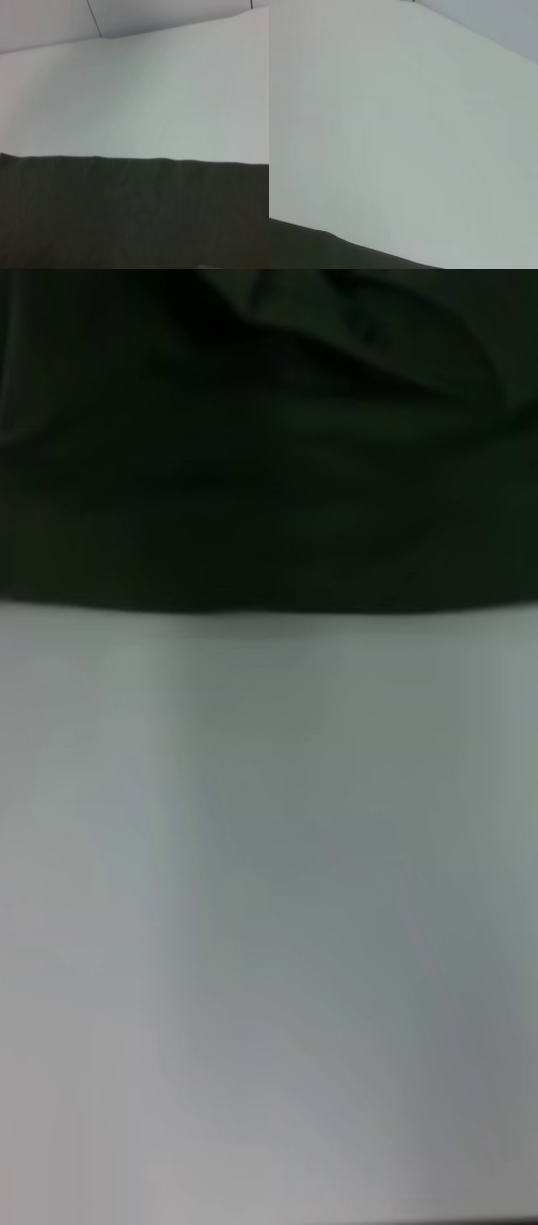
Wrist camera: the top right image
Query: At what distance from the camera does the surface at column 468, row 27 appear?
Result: 90.9 centimetres.
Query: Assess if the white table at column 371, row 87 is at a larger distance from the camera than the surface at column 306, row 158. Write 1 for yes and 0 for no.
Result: 1
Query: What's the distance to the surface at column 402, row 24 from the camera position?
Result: 79.0 centimetres.
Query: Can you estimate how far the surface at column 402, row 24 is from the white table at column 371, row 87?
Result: 18.2 centimetres.
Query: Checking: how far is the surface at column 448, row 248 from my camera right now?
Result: 51.3 centimetres.
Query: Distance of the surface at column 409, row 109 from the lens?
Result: 64.6 centimetres.
